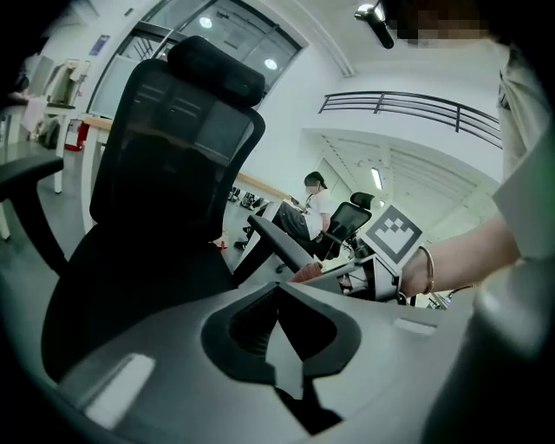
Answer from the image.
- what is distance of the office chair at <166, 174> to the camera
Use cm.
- 31.7cm
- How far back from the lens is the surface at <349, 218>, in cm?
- 132.8cm
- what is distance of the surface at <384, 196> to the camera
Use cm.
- 428.6cm
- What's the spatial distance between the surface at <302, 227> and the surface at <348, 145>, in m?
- 3.163m
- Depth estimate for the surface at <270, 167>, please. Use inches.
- 120.5in
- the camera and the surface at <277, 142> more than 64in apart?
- yes
